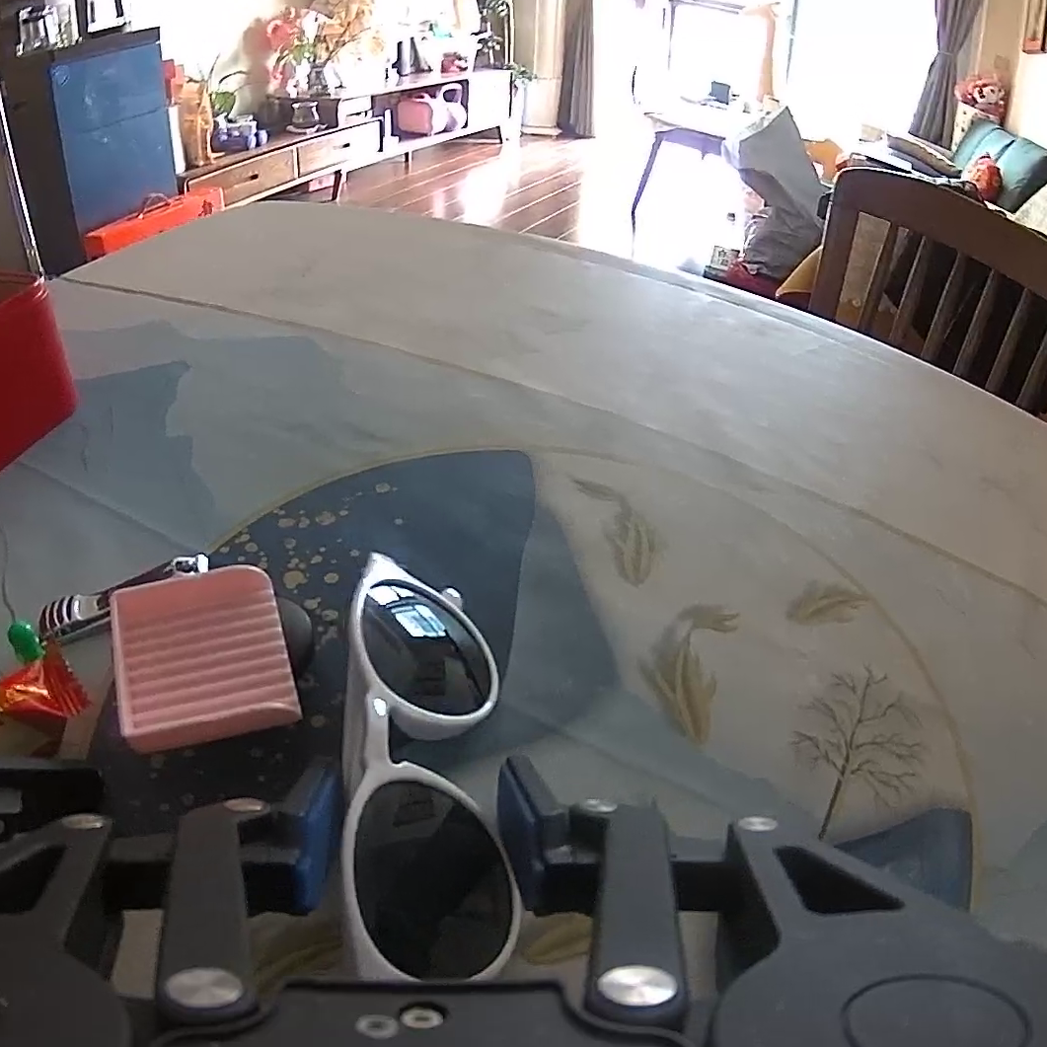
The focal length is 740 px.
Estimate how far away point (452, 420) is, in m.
0.28
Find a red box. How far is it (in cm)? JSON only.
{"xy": [112, 232], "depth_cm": 182.3}
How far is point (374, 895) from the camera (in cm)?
11.9
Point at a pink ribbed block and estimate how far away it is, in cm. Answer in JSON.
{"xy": [200, 646], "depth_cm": 17.1}
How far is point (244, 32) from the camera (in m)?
2.24
